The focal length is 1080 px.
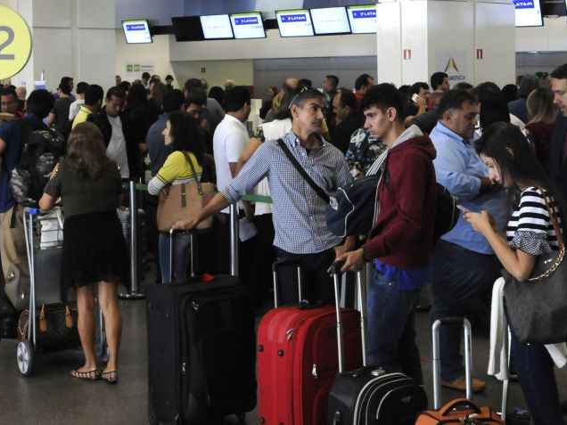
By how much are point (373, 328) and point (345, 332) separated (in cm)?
17

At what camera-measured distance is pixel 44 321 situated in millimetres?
6364

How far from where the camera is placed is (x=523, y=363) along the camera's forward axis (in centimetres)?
416

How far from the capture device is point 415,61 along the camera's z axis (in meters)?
13.4

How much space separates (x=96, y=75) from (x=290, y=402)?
13739 mm

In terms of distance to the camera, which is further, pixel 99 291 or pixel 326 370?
pixel 99 291

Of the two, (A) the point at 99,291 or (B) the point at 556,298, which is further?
(A) the point at 99,291

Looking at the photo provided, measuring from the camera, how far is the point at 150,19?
966 inches

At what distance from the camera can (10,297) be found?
665 cm

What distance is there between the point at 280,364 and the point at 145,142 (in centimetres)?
535

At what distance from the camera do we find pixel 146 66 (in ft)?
80.8

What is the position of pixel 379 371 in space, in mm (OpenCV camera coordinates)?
(363, 604, 4084)

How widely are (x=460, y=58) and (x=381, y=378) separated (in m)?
10.1

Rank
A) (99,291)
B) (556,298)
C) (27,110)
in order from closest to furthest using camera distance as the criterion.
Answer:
(556,298), (99,291), (27,110)

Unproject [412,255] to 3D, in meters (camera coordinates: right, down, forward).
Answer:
(0.53, 0.18, 4.43)

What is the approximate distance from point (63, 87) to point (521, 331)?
9827 mm

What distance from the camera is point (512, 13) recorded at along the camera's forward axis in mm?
14461

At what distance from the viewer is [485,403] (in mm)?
5427

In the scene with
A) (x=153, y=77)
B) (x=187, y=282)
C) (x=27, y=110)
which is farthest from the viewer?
(x=153, y=77)

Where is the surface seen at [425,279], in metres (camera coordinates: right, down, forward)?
(0.60, 0.28, 4.54)

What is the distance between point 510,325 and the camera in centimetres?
410

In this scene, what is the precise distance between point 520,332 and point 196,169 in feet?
11.8

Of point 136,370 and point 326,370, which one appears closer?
point 326,370
